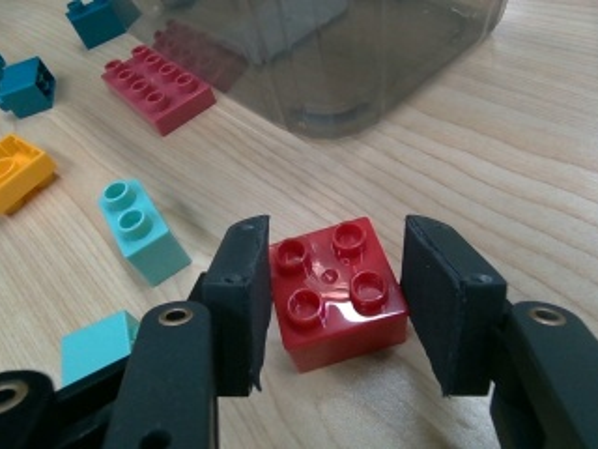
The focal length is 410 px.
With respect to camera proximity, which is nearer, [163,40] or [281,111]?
[281,111]

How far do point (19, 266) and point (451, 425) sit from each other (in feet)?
0.519

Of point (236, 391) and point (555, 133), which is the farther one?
point (555, 133)

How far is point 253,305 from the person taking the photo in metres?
0.074

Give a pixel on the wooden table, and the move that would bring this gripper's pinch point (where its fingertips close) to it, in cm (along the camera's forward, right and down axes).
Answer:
(514,159), offset (3.0, 6.6, -3.1)

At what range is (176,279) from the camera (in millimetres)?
138

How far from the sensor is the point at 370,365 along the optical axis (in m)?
0.109

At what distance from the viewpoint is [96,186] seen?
175mm

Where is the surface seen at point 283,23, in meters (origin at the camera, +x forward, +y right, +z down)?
(0.127, -0.005, -0.063)

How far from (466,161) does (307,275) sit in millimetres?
84

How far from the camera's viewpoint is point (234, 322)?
0.072 metres

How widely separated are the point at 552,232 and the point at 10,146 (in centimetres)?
22.3

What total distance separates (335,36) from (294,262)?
2.92 inches

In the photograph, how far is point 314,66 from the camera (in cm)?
13.5

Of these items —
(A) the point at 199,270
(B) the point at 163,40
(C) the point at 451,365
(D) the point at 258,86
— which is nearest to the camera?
(C) the point at 451,365

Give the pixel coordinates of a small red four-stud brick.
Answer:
(339, 281)

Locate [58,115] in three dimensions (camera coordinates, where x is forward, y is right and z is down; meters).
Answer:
(0.216, -0.128, -0.058)

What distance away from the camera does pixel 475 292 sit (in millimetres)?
68

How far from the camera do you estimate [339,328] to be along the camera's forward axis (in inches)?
3.45
